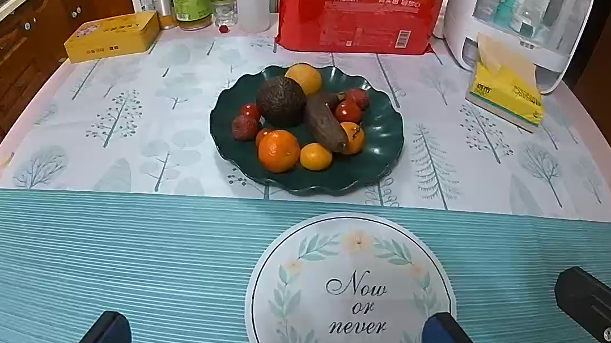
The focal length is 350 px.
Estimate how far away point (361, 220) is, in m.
0.362
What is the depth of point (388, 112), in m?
0.432
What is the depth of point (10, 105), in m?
1.130
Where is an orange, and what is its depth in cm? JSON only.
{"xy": [279, 148], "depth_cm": 36.3}
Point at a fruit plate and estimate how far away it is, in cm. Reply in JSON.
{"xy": [348, 174], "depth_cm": 38.6}
